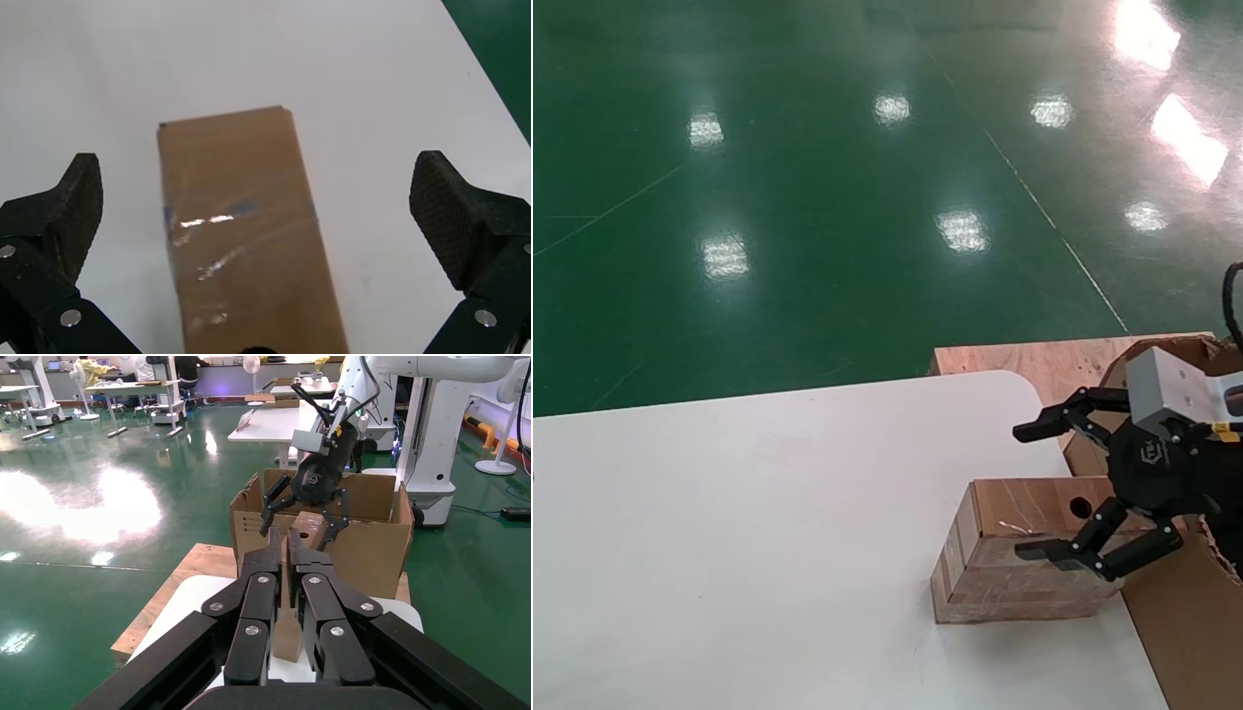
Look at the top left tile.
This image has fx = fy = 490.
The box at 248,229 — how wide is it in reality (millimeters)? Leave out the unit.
51

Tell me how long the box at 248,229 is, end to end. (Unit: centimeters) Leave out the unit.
8.1

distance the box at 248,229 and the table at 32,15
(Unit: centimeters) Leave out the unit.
42.8

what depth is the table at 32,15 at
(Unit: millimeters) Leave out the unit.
503

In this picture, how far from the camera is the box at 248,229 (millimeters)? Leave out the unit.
166

